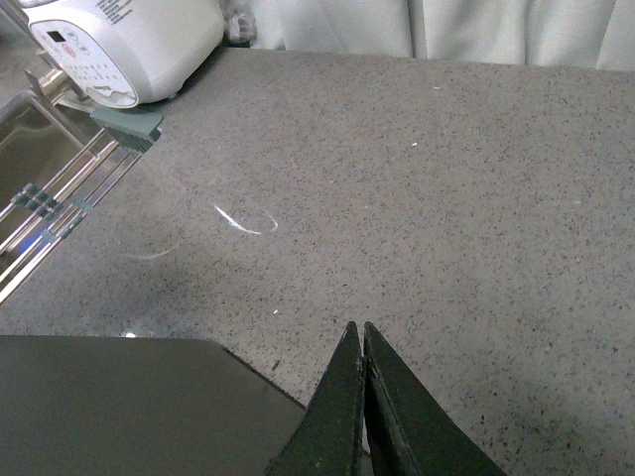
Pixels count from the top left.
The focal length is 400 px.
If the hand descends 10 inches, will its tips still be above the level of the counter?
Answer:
nope
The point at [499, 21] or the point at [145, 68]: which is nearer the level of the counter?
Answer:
the point at [499, 21]
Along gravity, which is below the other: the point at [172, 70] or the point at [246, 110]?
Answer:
the point at [246, 110]
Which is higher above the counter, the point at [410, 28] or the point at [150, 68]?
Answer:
the point at [150, 68]
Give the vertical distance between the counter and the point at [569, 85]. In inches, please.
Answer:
0.0 inches
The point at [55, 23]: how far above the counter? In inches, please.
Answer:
5.8 inches
